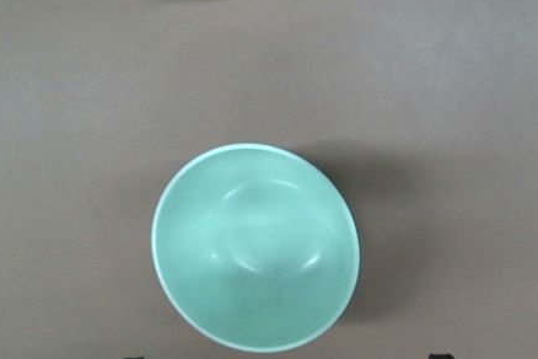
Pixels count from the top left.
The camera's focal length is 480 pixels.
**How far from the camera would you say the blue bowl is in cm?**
34.5

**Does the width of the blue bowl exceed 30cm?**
no

